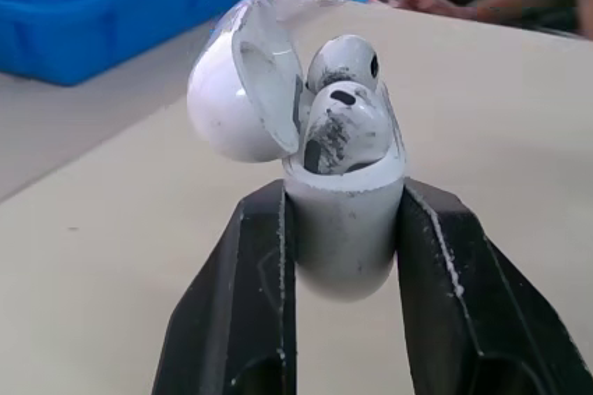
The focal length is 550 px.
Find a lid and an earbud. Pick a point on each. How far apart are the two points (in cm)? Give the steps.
Lid: pixel (247, 80), depth ≈ 7.5 cm
Earbud: pixel (349, 124), depth ≈ 8.1 cm
Difference across the image ≈ 1.5 cm
Depth difference = 8.1 - 7.5 = 0.6 cm
Total distance = √(difference across the image² + depth difference²) = √(1.5² + 0.6²) = 1.6 cm
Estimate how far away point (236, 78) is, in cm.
7.3
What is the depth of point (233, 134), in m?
0.077
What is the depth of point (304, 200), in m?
0.081
